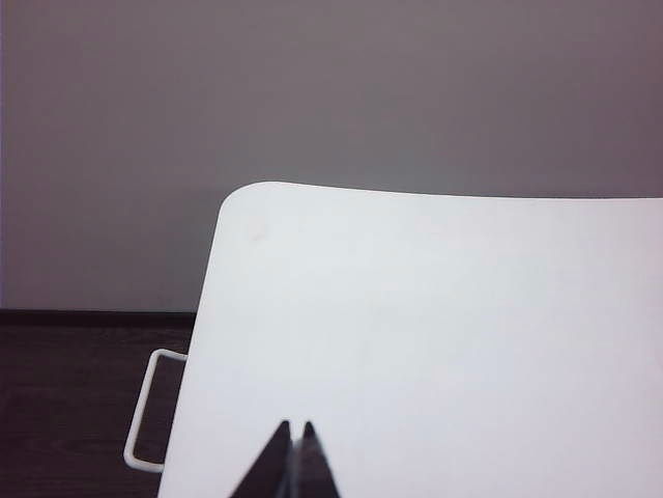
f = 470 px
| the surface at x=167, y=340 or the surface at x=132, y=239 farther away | surface at x=167, y=340 |
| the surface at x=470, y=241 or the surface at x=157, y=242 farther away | surface at x=157, y=242 |
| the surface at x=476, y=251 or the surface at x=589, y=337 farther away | surface at x=476, y=251 |
